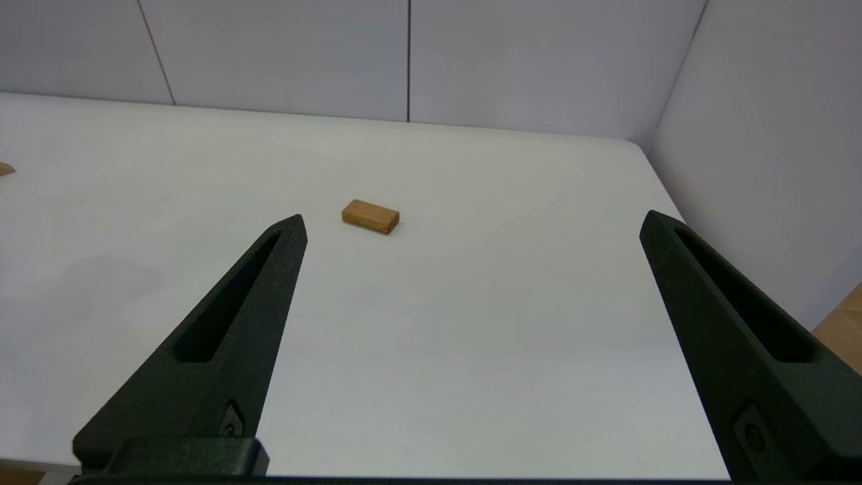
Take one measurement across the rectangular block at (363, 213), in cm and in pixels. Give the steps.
Actual span: about 6.2 cm
Edges: (344, 208), (397, 224)
Span in the image = sqrt((397 - 344)^2 + (224 - 208)^2) = 55 px
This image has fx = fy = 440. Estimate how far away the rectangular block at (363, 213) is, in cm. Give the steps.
Distance = focal length * actual span / span in the image = 440 * 6.2 / 55 = 49.6 cm
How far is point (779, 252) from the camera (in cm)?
41.7
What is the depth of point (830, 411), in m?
0.067
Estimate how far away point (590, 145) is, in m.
0.659
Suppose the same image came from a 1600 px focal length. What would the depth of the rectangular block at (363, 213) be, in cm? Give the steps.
Distance = focal length * actual span / span in the image = 1600 * 6.2 / 55 = 180.4 cm
